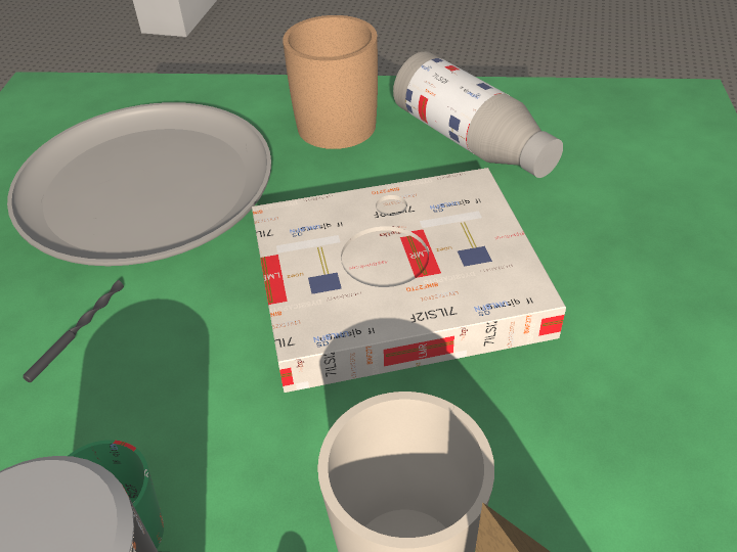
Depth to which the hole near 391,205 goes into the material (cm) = 0.4
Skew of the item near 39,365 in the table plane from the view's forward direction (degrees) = 28
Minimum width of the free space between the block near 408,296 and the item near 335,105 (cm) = 8.4
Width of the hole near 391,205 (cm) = 2.1
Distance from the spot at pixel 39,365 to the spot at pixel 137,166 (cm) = 19.3
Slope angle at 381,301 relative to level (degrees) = 0
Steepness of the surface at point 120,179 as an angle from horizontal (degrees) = 0
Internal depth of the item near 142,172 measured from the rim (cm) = 1.2
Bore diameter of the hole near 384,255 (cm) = 5.4
